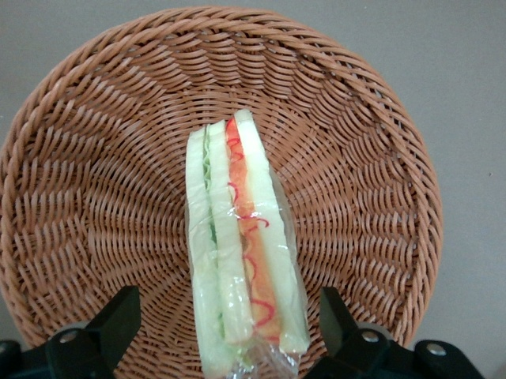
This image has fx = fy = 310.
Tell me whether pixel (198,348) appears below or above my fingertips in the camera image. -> Pixel (198,348) appears below the fingertips in the camera image.
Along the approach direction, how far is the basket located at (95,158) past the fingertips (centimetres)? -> I'd say 8.1 cm.
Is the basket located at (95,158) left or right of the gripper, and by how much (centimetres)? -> It's 10.9 cm to the left.
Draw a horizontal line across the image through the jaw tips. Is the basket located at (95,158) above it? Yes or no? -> Yes.
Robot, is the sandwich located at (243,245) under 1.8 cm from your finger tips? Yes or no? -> no
